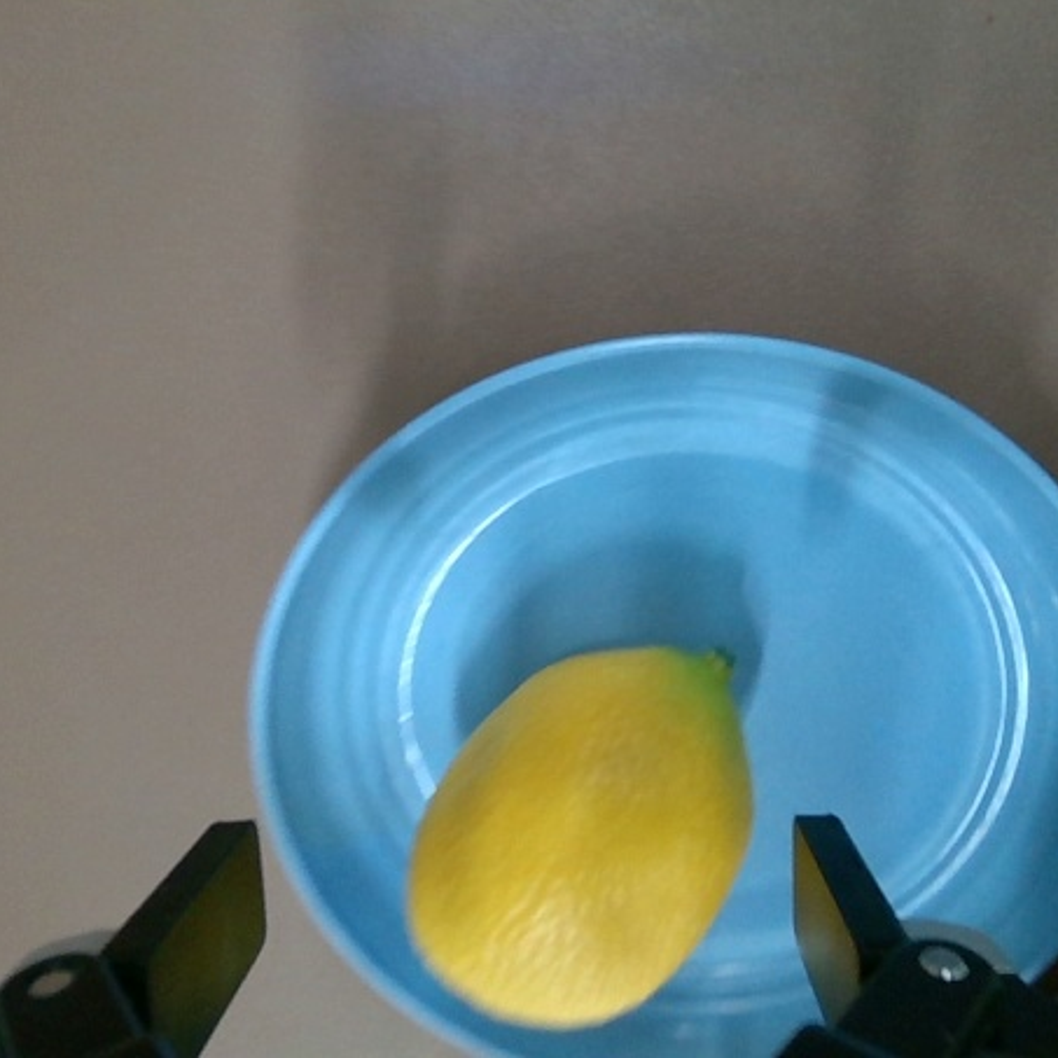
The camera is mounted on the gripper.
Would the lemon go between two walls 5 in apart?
yes
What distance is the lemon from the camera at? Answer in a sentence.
I'd estimate 6.3 in.
